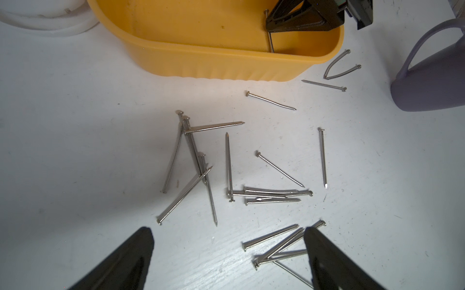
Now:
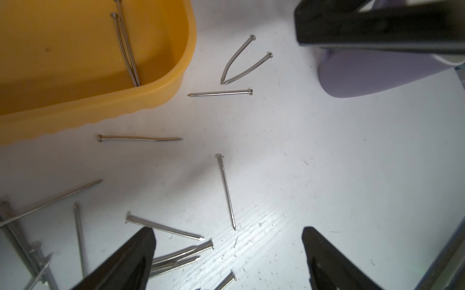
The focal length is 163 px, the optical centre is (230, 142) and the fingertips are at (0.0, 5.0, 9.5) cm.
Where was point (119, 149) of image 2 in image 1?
[256, 105]
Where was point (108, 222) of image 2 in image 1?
[244, 153]
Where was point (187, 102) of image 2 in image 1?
[300, 85]
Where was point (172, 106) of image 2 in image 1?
[291, 85]
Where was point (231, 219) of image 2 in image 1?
[324, 178]
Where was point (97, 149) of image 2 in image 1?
[243, 101]
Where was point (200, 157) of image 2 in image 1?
[306, 127]
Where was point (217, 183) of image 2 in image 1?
[316, 148]
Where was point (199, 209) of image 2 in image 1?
[302, 164]
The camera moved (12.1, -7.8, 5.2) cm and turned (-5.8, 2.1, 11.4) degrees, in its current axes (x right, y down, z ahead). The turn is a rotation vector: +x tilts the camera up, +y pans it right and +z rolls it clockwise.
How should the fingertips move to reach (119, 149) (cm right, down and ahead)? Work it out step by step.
Same point in image 1: (256, 105)
Lens distortion: small
Corrected for the turn = (256, 105) rotated by (5.8, -2.1, -11.4) degrees = (241, 83)
Shift in x = 241 - 119 = 122 px
Pixels from centre = 241 - 230 = 11 px
Depth = (focal length * move right - pixels from centre * move ahead) / shift = (163 * 12.1 - 11 * 5.2) / 122 = (1972.3 - 57.2) / 122 = 1915.1 / 122 = 15.7 cm
Right of the camera = (x - centre x) * depth / focal length = (119 - 230) * 15.7 / 163 = -10.7 cm
Down from the camera = (y - centre y) * depth / focal length = (149 - 142) * 15.7 / 163 = 0.7 cm
From the fingertips = (right, down, depth) - fingertips = (-10.7, 0.7, 15.7) - (0.0, 5.0, 9.5) = (-10.7, -4.3, 6.2) cm
Between the fingers? no
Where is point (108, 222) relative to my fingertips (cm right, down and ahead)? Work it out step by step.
Same point in image 1: (244, 153)
Lens distortion: small
Corrected for the turn = (244, 153) rotated by (5.8, -2.1, -11.4) degrees = (238, 134)
Shift in x = 238 - 108 = 130 px
Pixels from centre = 238 - 230 = 8 px
Depth = (focal length * move right - pixels from centre * move ahead) / shift = (163 * 12.1 - 8 * 5.2) / 130 = (1972.3 - 41.6) / 130 = 1930.7 / 130 = 14.9 cm
Right of the camera ~ -11.2 cm
Down from the camera ~ 6.9 cm
From the fingertips = (right, down, depth) - fingertips = (-11.2, 6.9, 14.9) - (0.0, 5.0, 9.5) = (-11.2, 1.9, 5.4) cm
Between the fingers? no
